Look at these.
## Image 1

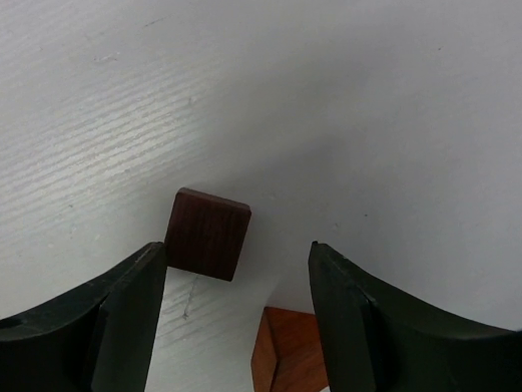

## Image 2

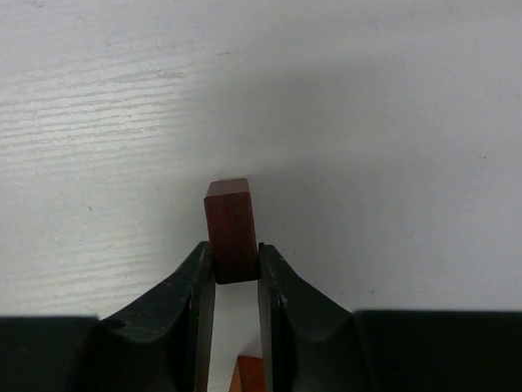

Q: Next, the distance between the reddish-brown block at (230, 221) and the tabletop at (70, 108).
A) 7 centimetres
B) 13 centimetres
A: A)
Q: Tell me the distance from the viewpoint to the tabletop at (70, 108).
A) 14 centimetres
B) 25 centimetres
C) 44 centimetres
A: A)
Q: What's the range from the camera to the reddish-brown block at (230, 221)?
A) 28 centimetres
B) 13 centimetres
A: B)
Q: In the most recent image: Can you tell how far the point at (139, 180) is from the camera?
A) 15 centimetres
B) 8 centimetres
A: A)
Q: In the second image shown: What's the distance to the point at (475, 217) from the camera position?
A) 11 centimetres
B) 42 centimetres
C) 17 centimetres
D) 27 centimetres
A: C)
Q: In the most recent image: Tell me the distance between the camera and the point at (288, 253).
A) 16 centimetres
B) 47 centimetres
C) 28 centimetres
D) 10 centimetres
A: A)
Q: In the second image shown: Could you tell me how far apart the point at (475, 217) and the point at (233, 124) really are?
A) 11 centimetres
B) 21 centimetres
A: A)
